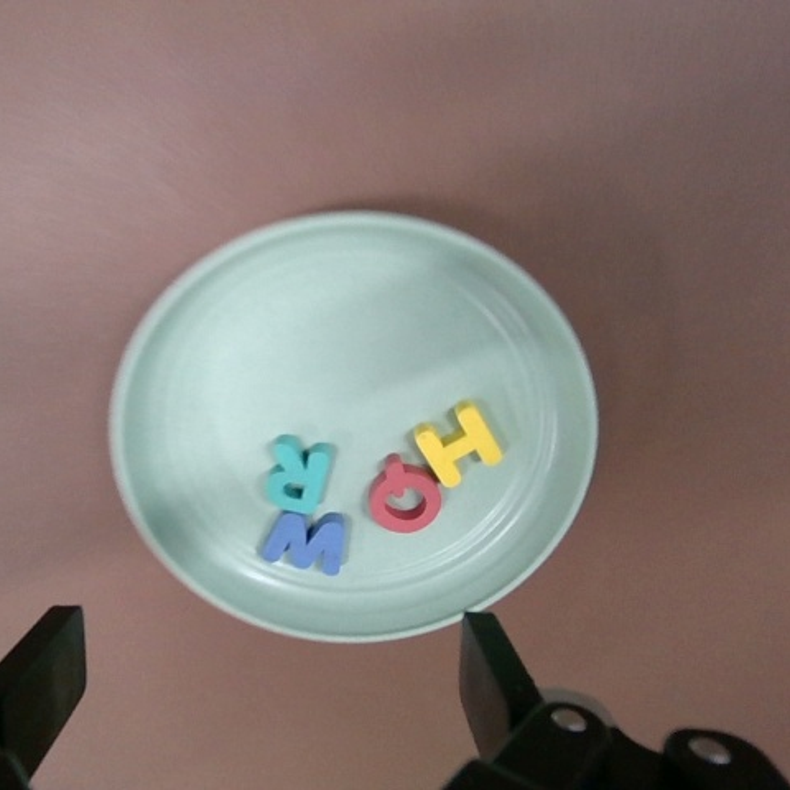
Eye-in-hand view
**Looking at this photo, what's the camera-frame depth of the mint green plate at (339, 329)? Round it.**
27 cm

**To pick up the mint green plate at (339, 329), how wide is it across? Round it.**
20 cm

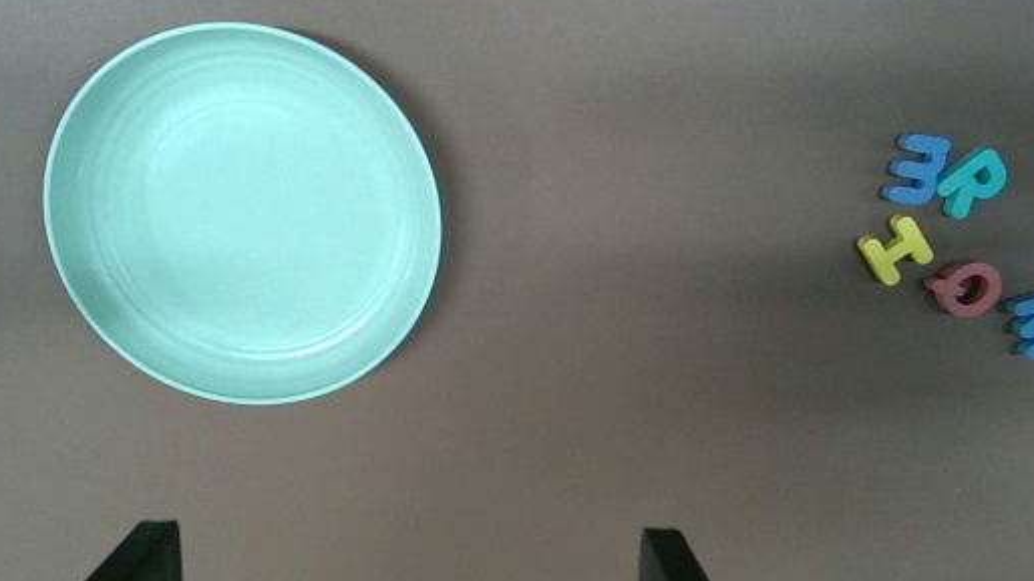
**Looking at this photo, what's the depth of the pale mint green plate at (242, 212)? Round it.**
41 cm

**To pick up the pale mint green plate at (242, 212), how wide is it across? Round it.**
20 cm

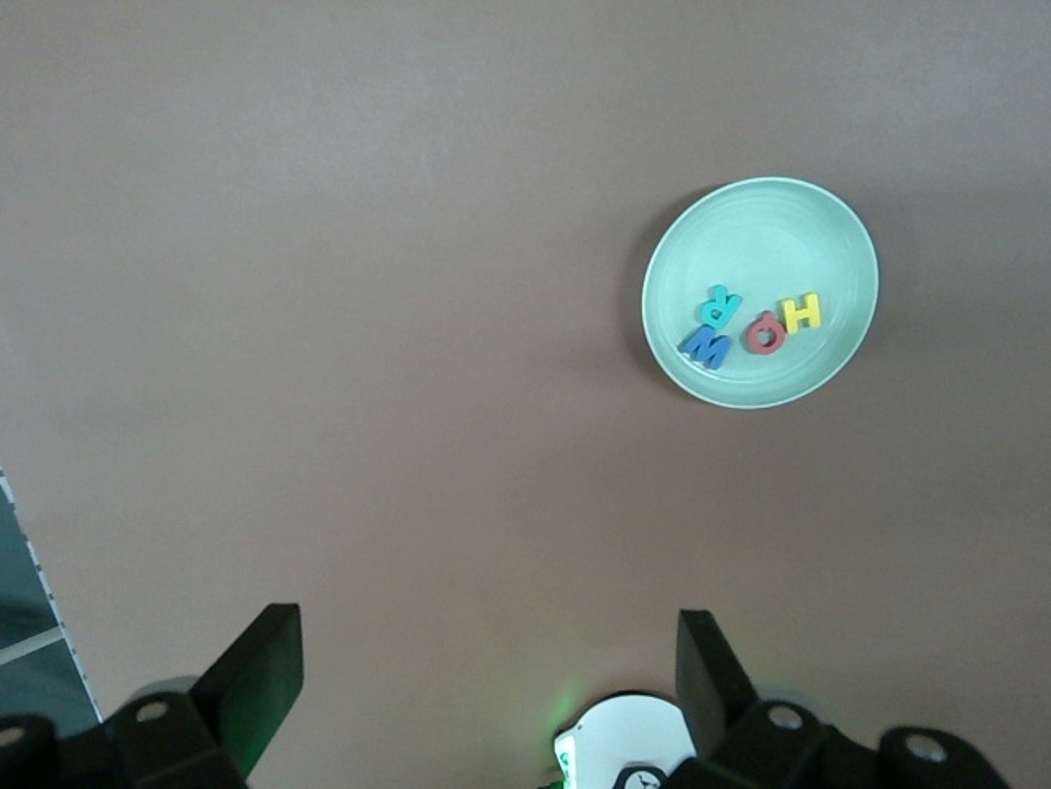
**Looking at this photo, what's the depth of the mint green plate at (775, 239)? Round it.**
54 cm

